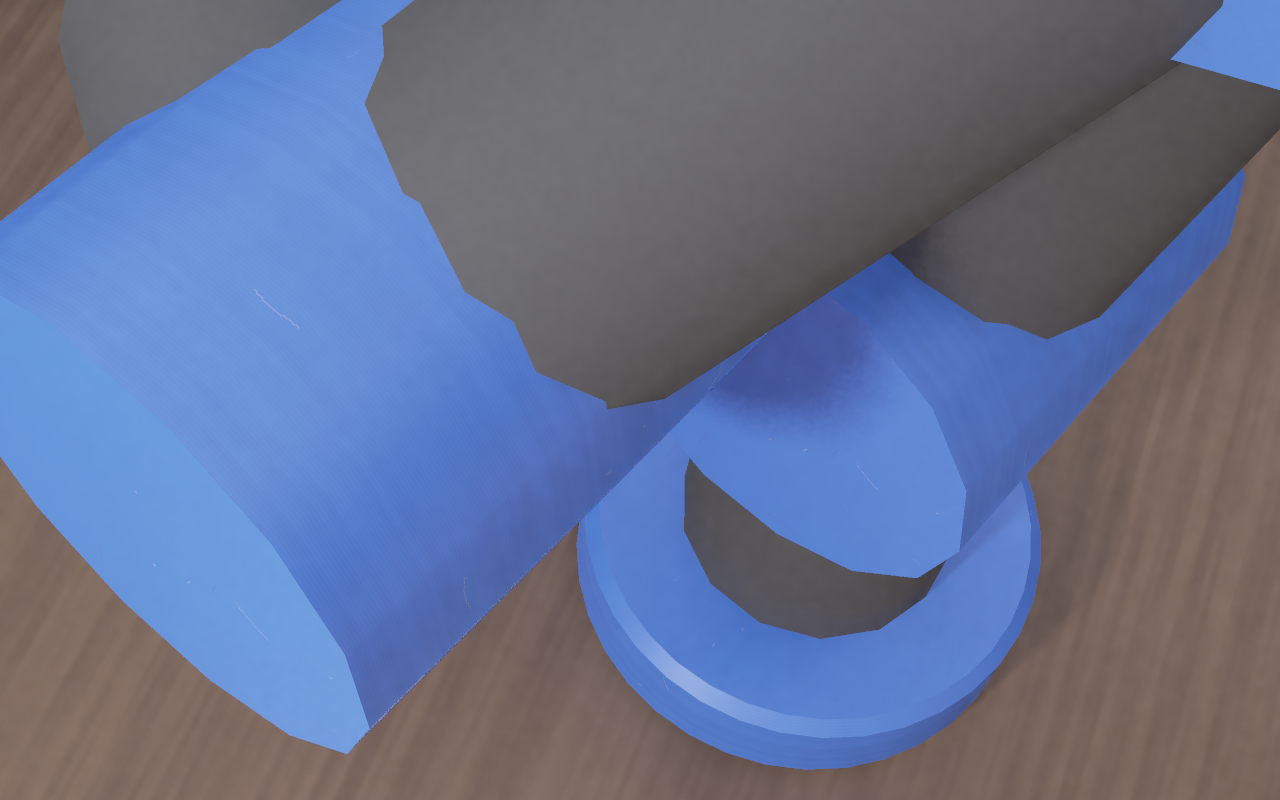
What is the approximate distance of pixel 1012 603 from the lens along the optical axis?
61.4 cm

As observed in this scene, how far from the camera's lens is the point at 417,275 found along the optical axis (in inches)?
12.72

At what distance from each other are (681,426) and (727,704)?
0.367ft

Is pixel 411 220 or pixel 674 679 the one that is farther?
pixel 674 679

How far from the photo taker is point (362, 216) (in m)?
0.323

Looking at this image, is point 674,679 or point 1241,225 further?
point 1241,225

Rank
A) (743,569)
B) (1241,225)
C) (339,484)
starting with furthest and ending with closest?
(1241,225) → (743,569) → (339,484)

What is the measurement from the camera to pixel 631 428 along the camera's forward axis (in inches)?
14.08

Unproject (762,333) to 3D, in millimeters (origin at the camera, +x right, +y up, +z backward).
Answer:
(21, 11, -354)

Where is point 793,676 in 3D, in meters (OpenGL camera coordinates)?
(0.044, -0.078, -0.596)

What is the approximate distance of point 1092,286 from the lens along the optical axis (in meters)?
0.430

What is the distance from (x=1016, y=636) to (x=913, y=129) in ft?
1.078

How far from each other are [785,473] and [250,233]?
0.203 metres

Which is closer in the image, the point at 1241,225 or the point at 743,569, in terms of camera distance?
the point at 743,569

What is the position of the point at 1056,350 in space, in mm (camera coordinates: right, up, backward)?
(91, 11, -457)

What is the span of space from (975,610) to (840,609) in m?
0.050

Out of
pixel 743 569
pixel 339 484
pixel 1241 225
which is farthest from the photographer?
pixel 1241 225

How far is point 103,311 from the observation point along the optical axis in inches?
12.20

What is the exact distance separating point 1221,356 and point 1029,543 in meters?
0.128

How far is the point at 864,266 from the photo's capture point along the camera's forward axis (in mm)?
346

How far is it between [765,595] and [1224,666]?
16.1 centimetres

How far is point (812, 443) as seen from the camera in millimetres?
476

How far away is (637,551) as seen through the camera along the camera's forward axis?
0.610 metres
